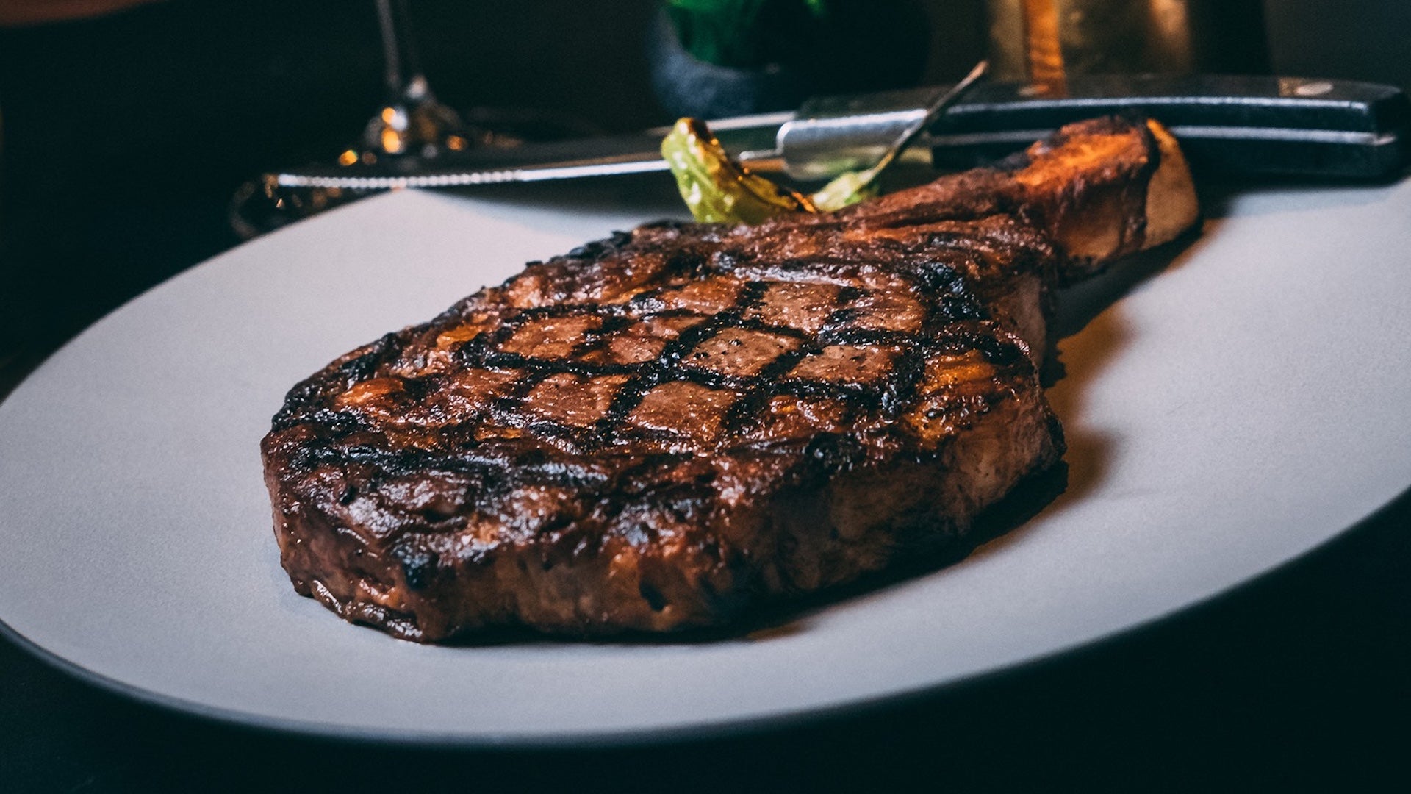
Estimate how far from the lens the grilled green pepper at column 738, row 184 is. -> approx. 53.6 cm
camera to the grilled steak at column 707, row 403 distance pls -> approx. 40.9 cm
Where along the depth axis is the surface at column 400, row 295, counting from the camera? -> approx. 55.8 cm
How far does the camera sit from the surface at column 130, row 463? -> approx. 47.6 cm
